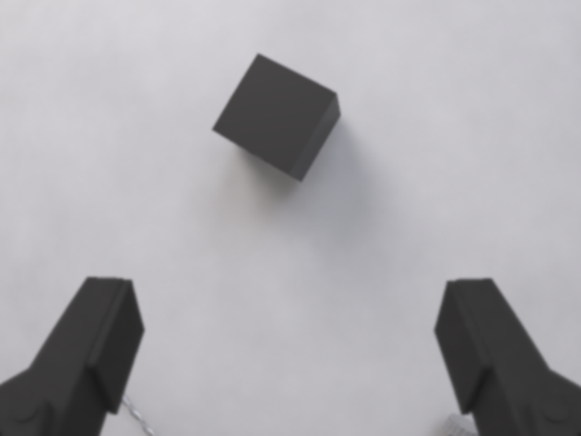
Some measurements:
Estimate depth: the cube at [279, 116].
Estimated at 17.7 cm.
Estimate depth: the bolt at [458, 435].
Estimated at 18.3 cm.
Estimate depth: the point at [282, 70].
Estimated at 17.8 cm.
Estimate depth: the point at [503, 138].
Estimated at 19.9 cm.
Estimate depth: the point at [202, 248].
Estimated at 22.2 cm.
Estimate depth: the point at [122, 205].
Estimated at 22.9 cm.
